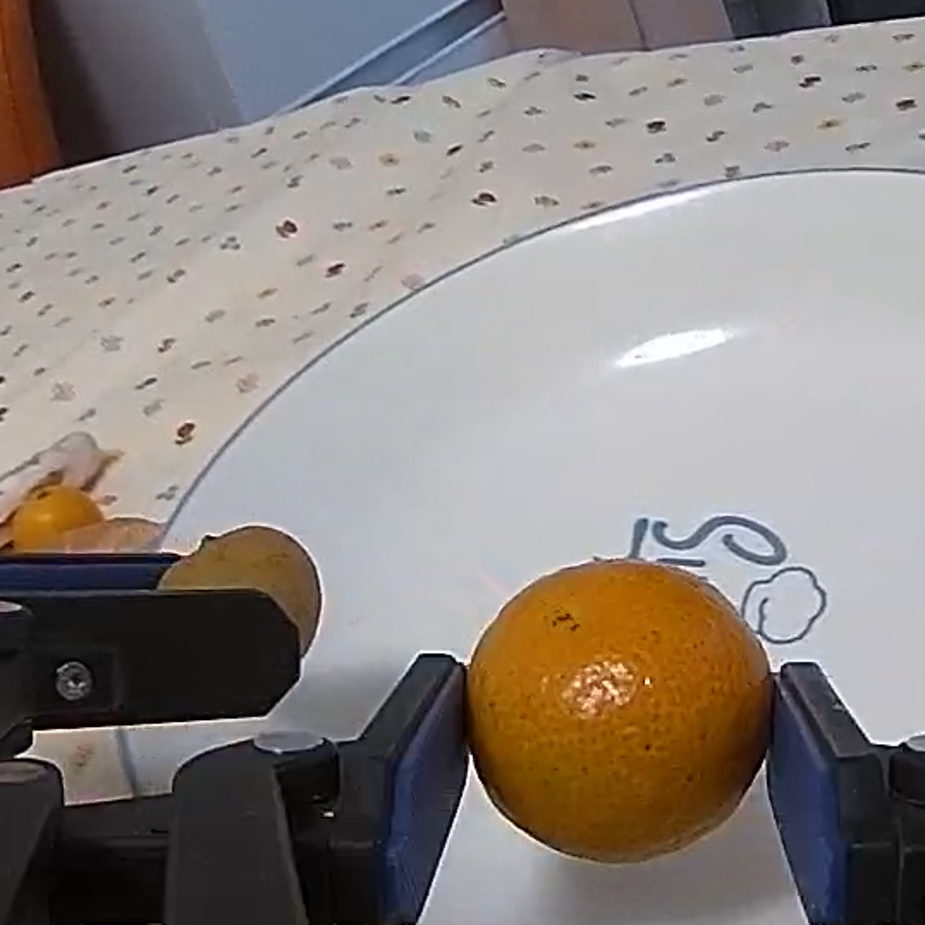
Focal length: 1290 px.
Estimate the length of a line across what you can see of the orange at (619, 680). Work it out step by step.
Real size ≈ 3.3 cm
Endpoints: (619, 559), (619, 863)
Apparent size = 863 - 559 = 304 px
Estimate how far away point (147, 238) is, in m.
0.50
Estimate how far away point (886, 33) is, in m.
0.45
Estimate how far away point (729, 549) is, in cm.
24.4
